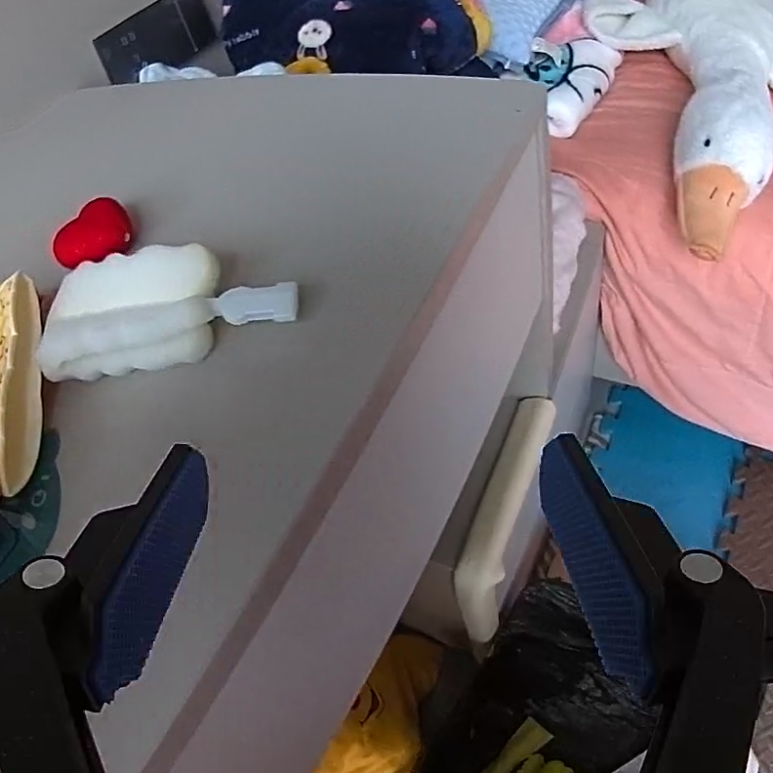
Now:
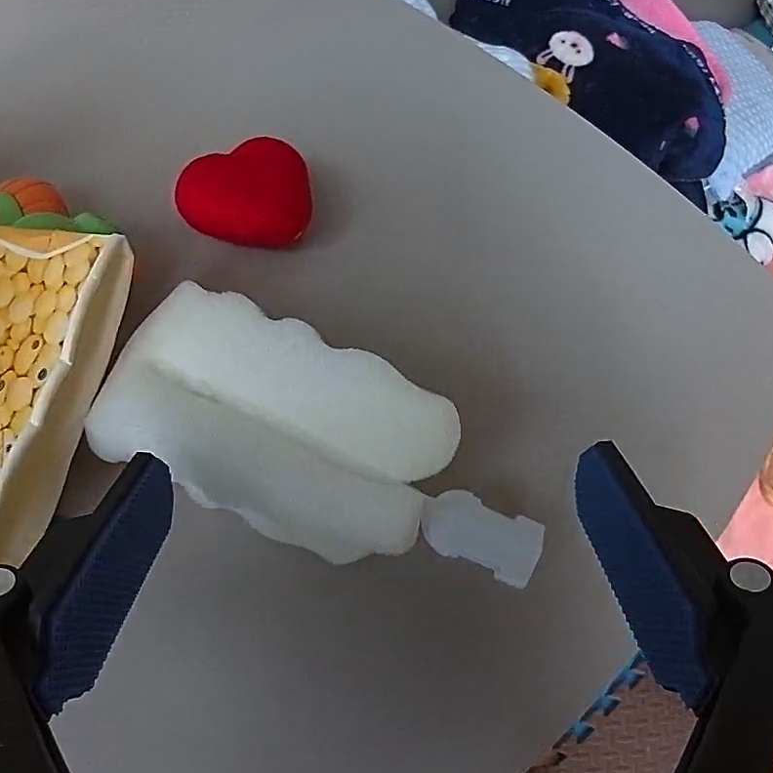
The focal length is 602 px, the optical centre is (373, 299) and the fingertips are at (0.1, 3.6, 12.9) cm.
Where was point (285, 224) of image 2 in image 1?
[116, 235]
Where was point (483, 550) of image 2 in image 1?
[260, 309]
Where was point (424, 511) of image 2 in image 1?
[216, 306]
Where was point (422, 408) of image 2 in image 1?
[180, 255]
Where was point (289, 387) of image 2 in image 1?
[119, 288]
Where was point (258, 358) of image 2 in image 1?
[101, 285]
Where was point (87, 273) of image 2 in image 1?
[9, 292]
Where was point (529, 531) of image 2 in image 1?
[286, 287]
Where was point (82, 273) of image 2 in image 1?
[8, 296]
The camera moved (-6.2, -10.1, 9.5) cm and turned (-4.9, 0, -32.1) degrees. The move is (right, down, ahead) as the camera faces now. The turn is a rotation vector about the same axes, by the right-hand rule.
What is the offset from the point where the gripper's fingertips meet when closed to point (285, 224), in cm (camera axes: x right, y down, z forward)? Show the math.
In image 1: (116, 235)
Lens distortion: too large to triangulate
Estimated depth ≈ 19.4 cm
Right of the camera = (x − centre x) × depth ÷ focal length = (285 − 373) × 19.4 ÷ 602 = -2.8 cm
Down from the camera = (y − centre y) × depth ÷ focal length = (224 − 299) × 19.4 ÷ 602 = -2.4 cm
Offset = (right, down, depth) − fingertips = (-2.8, -2.4, 19.4) − (0.1, 3.6, 12.9) = (-2.9, -6.0, 6.5) cm
Between the fingers? no
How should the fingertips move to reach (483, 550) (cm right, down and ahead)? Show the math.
In image 1: (260, 309)
Lens distortion: noticeable, but triangulation still works here
Without the rotation = (260, 309) rotated by (4.9, 0, 32.1) degrees = (285, 198)
Disparity in y = 198 − 550 = -352 px
Pixels from centre = 198 − 299 = -101 px
Depth = (focal length × move down − pixels from centre × move ahead) ÷ disparity = (602 × (-10.1) − (-101) × 9.5) ÷ (-352) = (-6080.2 − (-959.5)) ÷ (-352) = -5120.7 ÷ (-352) = 14.5 cm
Right of the camera ≈ 2.9 cm
Down from the camera ≈ 6.5 cm
Offset = (right, down, depth) − fingertips = (2.9, 6.5, 14.5) − (0.1, 3.6, 12.9) = (2.8, 2.9, 1.6) cm
Between the fingers? no
